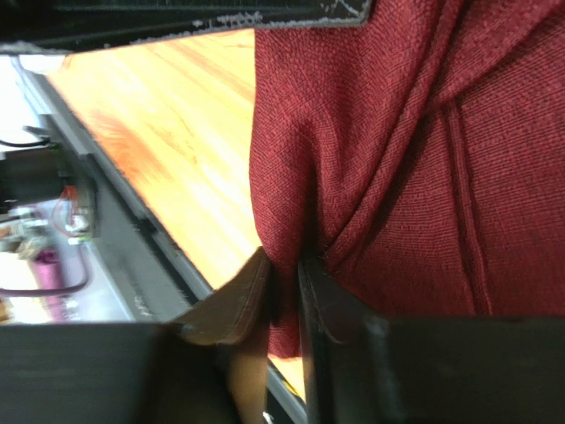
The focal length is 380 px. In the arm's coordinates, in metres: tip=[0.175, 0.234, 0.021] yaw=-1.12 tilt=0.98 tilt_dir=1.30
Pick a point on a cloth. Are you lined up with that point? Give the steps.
Cloth: pixel (461, 142)
Going straight down, the gripper lands at: (308, 246)
Offset right in the image ≈ 0.059 m
Offset up in the image ≈ 0.048 m
Image right, in the arm's axes = (cos(yaw), sin(yaw)) = (cos(-1.12), sin(-1.12)) = (0.436, -0.900)
Image up, in the arm's axes = (-sin(yaw), cos(yaw)) = (0.900, 0.436)
Move = offset right × image right + offset up × image up = 0.059 × (0.436, -0.900) + 0.048 × (0.900, 0.436) = (0.069, -0.032) m
New position = tip + move = (0.175, 0.234) + (0.069, -0.032) = (0.244, 0.202) m
Distance to move = √(0.069² + (-0.032)²) = 0.076 m
Lined up (within 0.02 m)? 0.076 ≥ 0.02, so no
